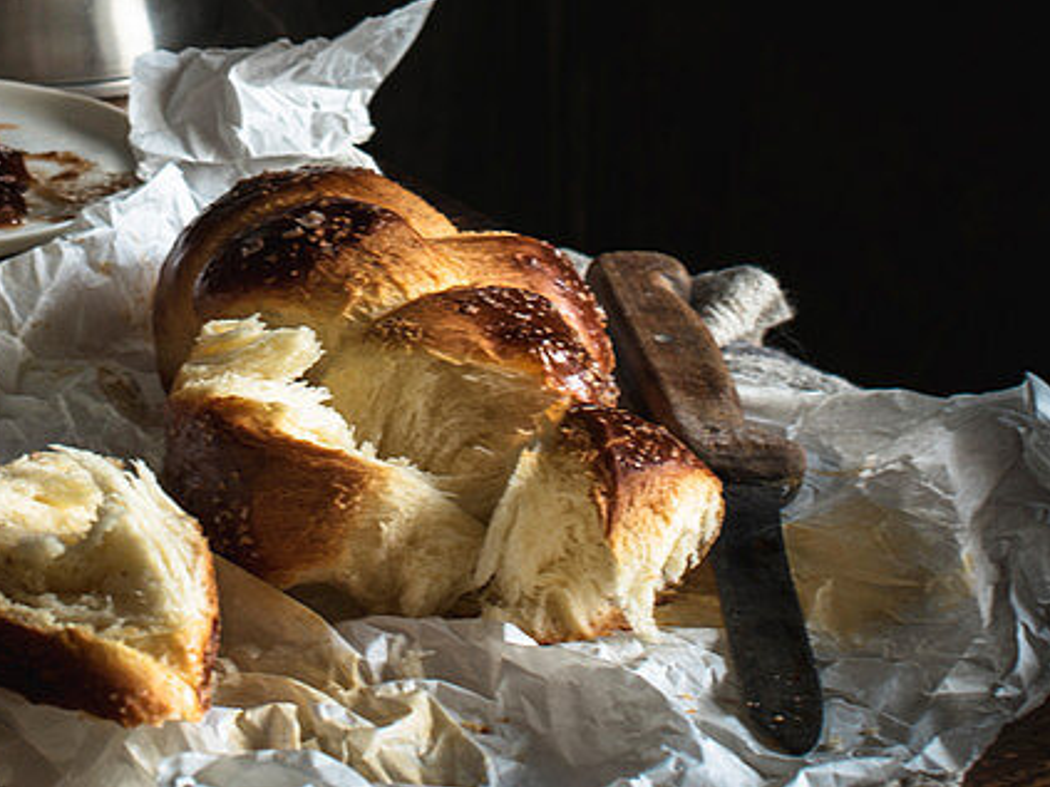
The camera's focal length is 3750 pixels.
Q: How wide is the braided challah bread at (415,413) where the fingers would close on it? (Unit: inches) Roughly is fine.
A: Approx. 4 in
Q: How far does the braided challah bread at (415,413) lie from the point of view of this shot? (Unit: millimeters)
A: Approx. 1000 mm
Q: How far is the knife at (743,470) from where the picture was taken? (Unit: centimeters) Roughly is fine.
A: Approx. 102 cm
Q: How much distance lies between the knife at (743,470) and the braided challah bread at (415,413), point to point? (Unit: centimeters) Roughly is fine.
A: Approx. 9 cm
